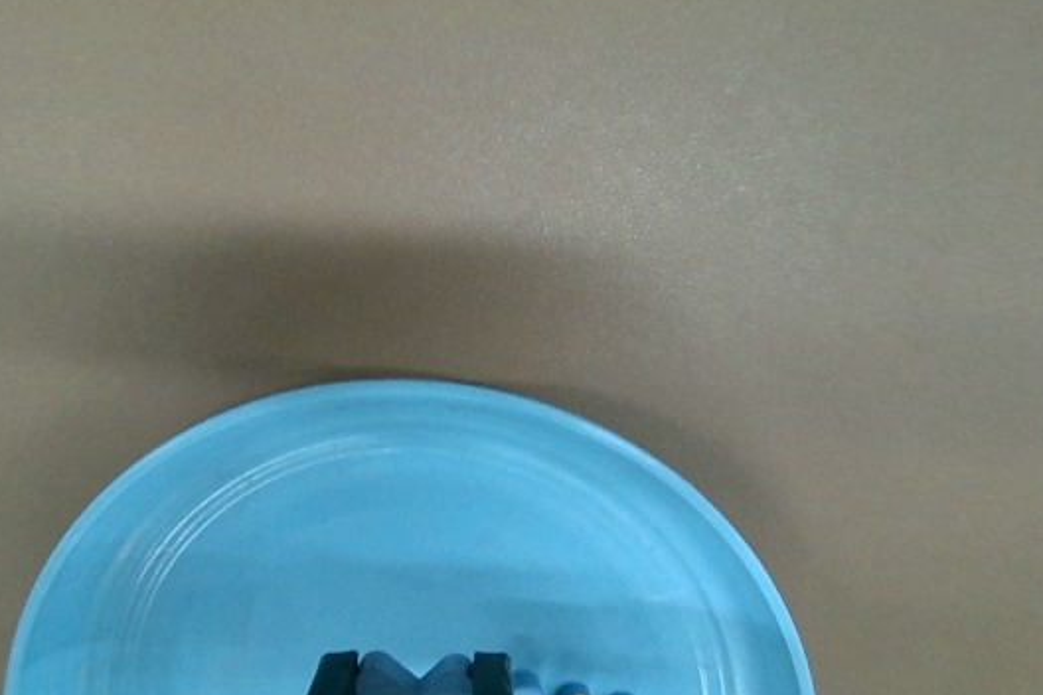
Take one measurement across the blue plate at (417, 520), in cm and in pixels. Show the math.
Real size ≈ 17.1 cm
Edge pixels: (35, 591), (787, 612)
Apparent size = √((787 − 35)² + (612 − 591)²) = 752 px
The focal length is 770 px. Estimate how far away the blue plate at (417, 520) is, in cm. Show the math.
Depth = focal length × real size / apparent size = 770 × 17.1 / 752 = 17.5 cm
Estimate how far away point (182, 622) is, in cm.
19.5
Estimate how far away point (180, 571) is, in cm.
19.0
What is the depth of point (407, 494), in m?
0.19
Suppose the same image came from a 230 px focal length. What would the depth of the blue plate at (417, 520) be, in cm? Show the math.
Depth = focal length × real size / apparent size = 230 × 17.1 / 752 = 5.2 cm
